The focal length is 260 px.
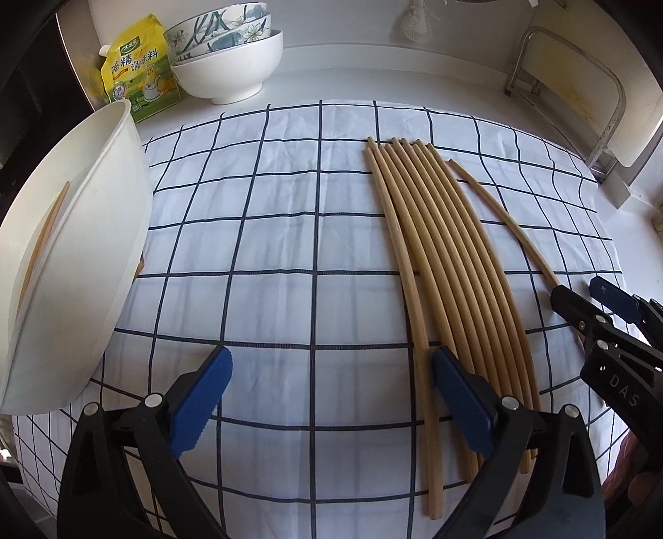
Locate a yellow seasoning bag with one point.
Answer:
(138, 66)

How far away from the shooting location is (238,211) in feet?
0.504

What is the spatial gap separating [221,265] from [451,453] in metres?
0.160

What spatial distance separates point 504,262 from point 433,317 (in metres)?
0.068

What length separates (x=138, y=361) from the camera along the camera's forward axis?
11.2 centimetres

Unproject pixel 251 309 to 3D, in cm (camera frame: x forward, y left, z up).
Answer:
(12.5, 4.1, -1.6)

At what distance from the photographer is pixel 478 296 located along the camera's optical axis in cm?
12.2

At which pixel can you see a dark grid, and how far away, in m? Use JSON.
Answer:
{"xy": [269, 248], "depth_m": 0.141}

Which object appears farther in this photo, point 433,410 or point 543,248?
point 543,248

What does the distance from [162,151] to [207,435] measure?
0.246 m

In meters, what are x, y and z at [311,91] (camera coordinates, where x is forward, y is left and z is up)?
(0.238, 0.022, 0.218)

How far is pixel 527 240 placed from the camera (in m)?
0.139

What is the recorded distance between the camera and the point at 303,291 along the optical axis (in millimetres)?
129

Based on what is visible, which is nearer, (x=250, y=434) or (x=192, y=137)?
(x=250, y=434)

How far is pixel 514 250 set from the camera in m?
0.139

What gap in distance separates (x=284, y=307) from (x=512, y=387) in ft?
0.420

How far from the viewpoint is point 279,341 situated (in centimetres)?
11.8

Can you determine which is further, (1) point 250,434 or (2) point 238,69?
(2) point 238,69

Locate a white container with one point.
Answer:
(78, 265)

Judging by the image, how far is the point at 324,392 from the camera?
10.8 centimetres
